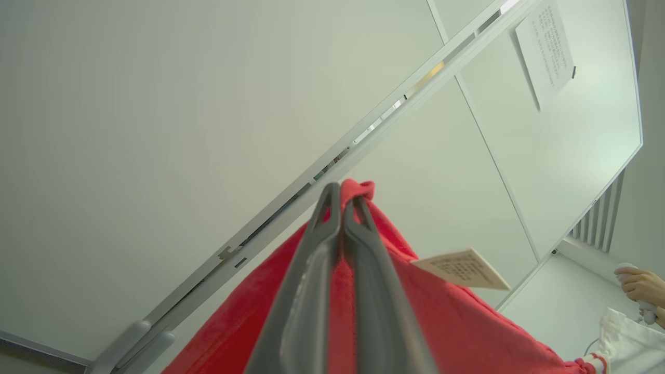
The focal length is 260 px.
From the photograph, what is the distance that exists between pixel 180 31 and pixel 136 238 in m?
0.434

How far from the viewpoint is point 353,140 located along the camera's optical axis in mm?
672

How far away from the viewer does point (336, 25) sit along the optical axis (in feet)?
1.872

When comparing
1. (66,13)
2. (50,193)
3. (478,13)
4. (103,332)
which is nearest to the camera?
(66,13)

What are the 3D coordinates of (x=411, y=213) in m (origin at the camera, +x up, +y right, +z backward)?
(-0.112, 0.266, -0.843)

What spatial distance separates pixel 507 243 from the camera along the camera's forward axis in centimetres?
113.4

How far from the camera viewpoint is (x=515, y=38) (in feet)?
2.628

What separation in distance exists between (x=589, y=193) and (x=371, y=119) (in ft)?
4.412

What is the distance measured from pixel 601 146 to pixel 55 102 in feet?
6.329

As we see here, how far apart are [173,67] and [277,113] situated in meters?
0.214

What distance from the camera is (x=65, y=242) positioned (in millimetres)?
485

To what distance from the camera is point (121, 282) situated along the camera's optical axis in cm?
55.4

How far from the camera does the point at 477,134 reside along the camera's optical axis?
2.796ft

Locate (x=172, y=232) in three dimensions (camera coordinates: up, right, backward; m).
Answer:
(-0.120, -0.358, -0.563)

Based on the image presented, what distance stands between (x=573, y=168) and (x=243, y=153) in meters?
1.464

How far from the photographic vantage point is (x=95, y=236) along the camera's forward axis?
0.503m

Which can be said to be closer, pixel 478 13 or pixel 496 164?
pixel 478 13

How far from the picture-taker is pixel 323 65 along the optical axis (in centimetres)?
58.5

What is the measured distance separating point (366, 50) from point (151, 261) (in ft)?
2.331

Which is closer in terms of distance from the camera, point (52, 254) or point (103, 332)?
point (52, 254)

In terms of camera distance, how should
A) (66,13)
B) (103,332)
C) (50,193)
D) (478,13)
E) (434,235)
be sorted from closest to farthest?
(66,13), (50,193), (103,332), (478,13), (434,235)

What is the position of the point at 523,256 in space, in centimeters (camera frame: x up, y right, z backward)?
(-38.5, 95.8, -123.3)
